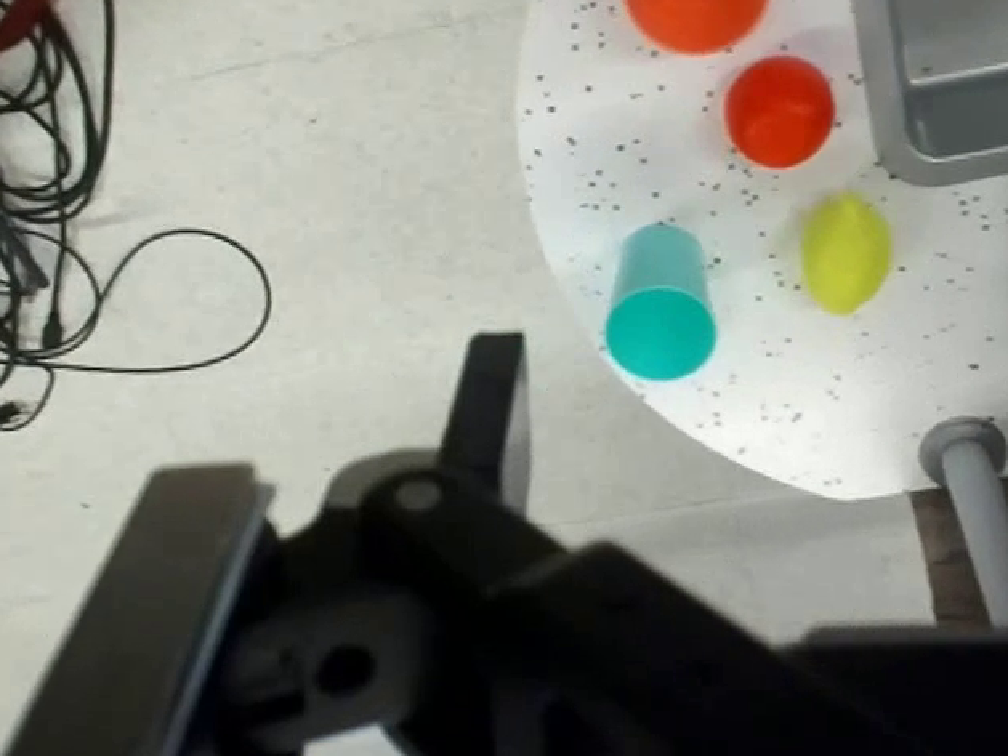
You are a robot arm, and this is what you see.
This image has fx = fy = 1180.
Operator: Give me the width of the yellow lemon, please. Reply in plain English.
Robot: To fit around the yellow lemon, the fingers should spread 4.0 cm.
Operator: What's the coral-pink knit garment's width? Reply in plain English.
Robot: I can't find the coral-pink knit garment in this picture.
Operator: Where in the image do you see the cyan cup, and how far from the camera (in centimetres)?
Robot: (661, 301), 48.8 cm
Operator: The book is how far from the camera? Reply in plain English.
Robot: I'd need a view that shows the book, and this one doesn't.
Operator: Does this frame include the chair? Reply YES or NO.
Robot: NO.
